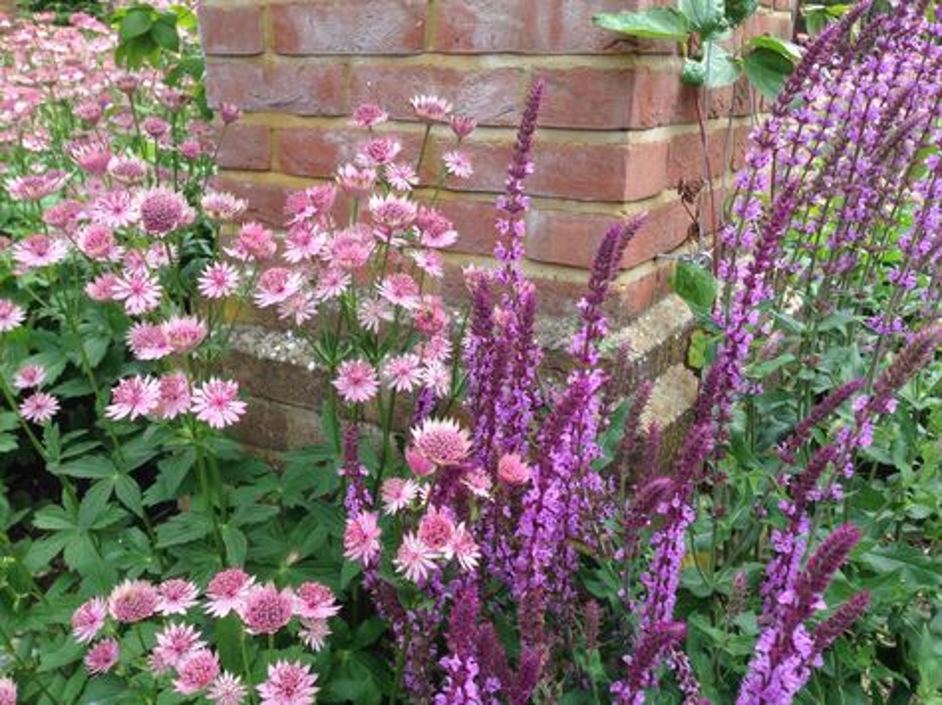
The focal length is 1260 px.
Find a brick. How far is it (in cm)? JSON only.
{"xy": [567, 169], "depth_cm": 105.6}
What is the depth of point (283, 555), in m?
1.02
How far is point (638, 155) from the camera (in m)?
1.04
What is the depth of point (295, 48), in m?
1.15
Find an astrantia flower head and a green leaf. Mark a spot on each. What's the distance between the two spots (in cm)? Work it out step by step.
Astrantia flower head: pixel (442, 441), depth ≈ 82.0 cm
Green leaf: pixel (646, 24), depth ≈ 96.7 cm
Difference across the image ≈ 34.6 cm
Depth difference = 96.7 − 82.0 = 14.7 cm
Total distance = √(difference across the image² + depth difference²) = √(34.6² + 14.7²) = 37.6 cm
